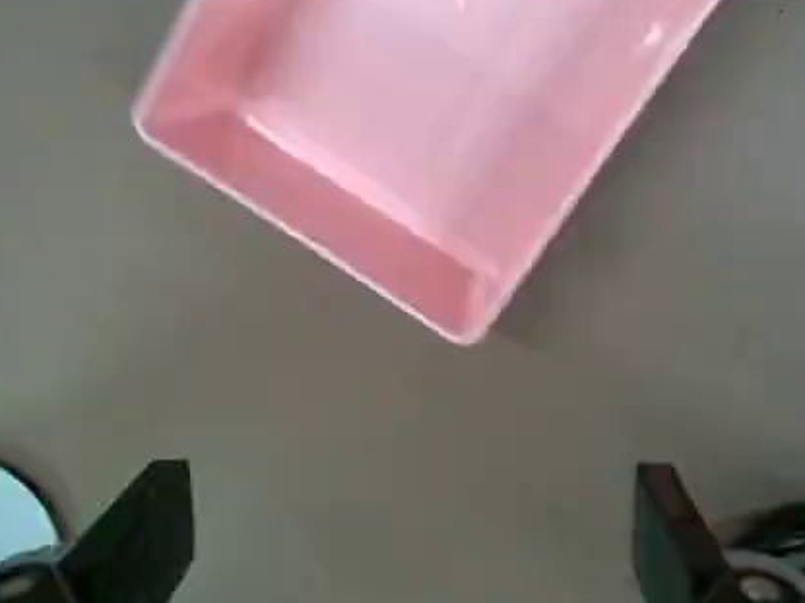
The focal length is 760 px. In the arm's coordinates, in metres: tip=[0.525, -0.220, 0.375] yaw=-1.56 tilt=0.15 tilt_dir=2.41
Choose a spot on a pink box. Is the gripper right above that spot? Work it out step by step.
Pink box: at (464, 26)
Going straight down, the gripper lands at: (509, 177)
Offset right in the picture ≈ -0.030 m
Offset up in the picture ≈ 0.100 m
Picture right, in the arm's axes = (cos(yaw), sin(yaw)) = (cos(-1.56), sin(-1.56)) = (0.011, -1.000)
Picture up, in the arm's axes = (-sin(yaw), cos(yaw)) = (1.000, 0.011)
Move = offset right × picture right + offset up × picture up = -0.030 × (0.011, -1.000) + 0.100 × (1.000, 0.011) = (0.100, 0.031) m
Target = tip + move = (0.525, -0.220) + (0.100, 0.031) = (0.625, -0.189) m
Distance to move = √(0.100² + 0.031²) = 0.105 m
Lined up (within 0.02 m)? 0.105 ≥ 0.02, so no
